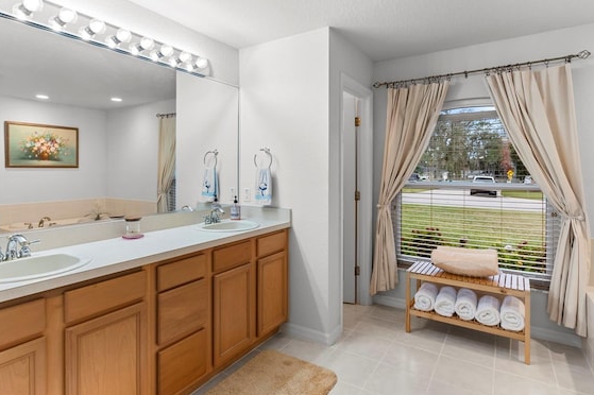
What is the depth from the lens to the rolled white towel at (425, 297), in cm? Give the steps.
Edges: (429, 282), (421, 311)
Actual span parallel to the image plane ≈ 23.7 cm
Apparent span = sqrt((429 - 421)^2 + (311 - 282)^2) = 30 px
Focal length ≈ 350 px
Depth = focal length * actual span / apparent span = 350 * 23.7 / 30 = 276.5 cm
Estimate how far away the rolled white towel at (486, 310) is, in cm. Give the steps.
Edges: (487, 295), (487, 326)
Actual span parallel to the image plane ≈ 22.7 cm
Apparent span = 326 - 295 = 31 px
Depth = focal length * actual span / apparent span = 350 * 22.7 / 31 = 256.3 cm
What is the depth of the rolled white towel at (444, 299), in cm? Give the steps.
Edges: (445, 286), (445, 317)
Actual span parallel to the image plane ≈ 24.0 cm
Apparent span = 317 - 286 = 31 px
Depth = focal length * actual span / apparent span = 350 * 24.0 / 31 = 271.0 cm
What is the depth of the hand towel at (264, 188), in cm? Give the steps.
Edges: (263, 167), (263, 205)
Actual span parallel to the image plane ≈ 30.8 cm
Apparent span = 205 - 167 = 38 px
Depth = focal length * actual span / apparent span = 350 * 30.8 / 38 = 283.7 cm
